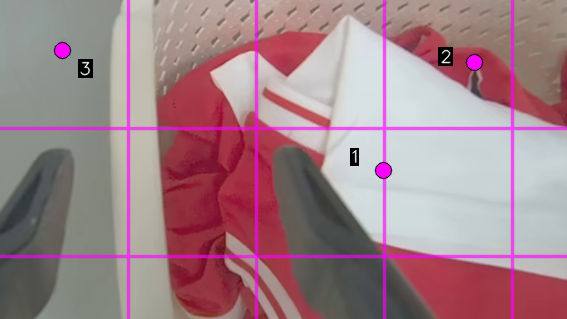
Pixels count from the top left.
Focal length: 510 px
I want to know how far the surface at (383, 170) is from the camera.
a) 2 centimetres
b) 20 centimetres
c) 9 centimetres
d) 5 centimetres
b)
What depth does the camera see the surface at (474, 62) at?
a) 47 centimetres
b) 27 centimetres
b)
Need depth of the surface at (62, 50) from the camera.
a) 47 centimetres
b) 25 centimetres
b)
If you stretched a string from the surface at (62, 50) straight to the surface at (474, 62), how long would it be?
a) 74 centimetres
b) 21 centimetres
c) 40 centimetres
b)
